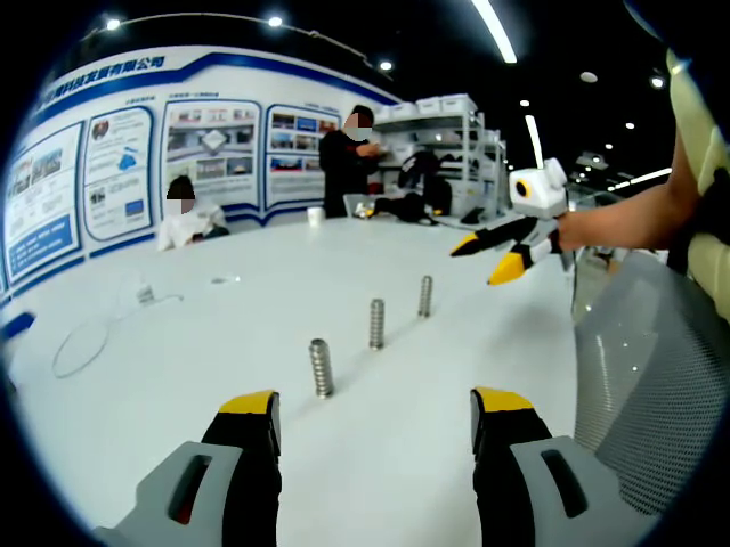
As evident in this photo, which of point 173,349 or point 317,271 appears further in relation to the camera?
point 317,271

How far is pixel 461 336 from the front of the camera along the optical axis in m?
0.29

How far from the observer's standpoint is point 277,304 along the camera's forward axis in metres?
0.35

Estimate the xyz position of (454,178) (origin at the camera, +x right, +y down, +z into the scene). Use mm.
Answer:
(836, -1007, 2150)

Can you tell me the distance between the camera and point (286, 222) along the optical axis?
2.42 meters

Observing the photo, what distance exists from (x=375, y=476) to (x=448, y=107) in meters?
2.66

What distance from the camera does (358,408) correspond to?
0.18 m

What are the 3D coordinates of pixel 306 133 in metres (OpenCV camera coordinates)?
(-0.693, -1.576, 2.203)

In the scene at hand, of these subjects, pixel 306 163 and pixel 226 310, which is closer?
pixel 226 310

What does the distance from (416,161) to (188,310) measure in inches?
91.49

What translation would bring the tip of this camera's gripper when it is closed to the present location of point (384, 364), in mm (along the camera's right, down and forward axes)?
(12, 29, 124)

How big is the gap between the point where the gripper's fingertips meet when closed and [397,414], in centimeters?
8.4

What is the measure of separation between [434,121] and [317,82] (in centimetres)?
139.4

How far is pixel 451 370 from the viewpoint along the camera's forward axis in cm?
22.7

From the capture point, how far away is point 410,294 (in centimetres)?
40.4

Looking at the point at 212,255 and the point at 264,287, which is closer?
the point at 264,287

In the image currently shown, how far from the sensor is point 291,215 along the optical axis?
2.44m

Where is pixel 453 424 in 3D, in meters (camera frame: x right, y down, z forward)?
(0.068, 0.119, 0.164)

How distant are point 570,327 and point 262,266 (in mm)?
638

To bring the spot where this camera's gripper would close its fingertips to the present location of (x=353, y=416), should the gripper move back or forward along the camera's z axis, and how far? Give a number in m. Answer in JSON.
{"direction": "forward", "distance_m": 0.060}

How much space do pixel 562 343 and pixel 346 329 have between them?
1.004 feet

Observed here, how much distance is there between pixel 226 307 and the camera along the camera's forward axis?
1.106ft

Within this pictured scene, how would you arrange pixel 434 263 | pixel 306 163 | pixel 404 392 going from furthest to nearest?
pixel 306 163 > pixel 434 263 > pixel 404 392

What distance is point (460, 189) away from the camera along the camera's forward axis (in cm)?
209.4

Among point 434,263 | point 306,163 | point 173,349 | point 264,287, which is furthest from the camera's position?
point 306,163

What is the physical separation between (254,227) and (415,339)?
229.1cm

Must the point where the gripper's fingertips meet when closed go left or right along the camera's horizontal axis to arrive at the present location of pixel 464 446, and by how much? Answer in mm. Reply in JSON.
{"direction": "right", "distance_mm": 69}
